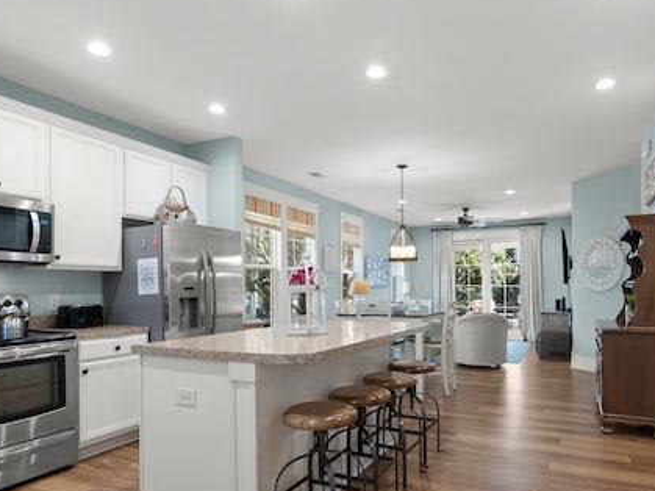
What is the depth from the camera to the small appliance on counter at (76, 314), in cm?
367.2
